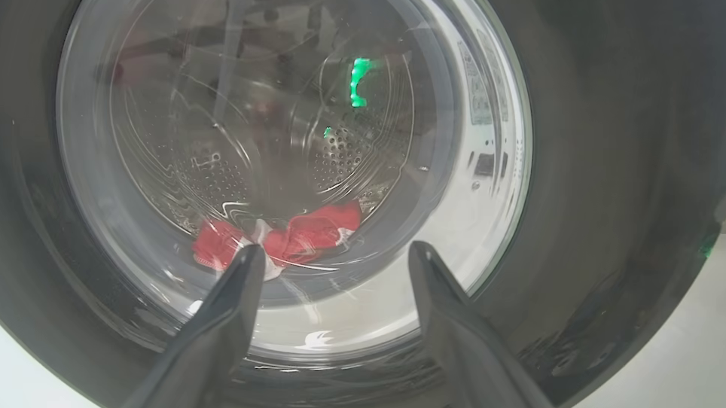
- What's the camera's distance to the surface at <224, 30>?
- 29.7 centimeters
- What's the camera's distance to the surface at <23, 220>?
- 24.5 centimeters
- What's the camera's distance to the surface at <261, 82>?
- 33.3 centimeters
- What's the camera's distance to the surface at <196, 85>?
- 31.6 centimeters
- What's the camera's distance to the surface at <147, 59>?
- 28.2 centimeters
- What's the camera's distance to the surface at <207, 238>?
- 36.7 centimeters
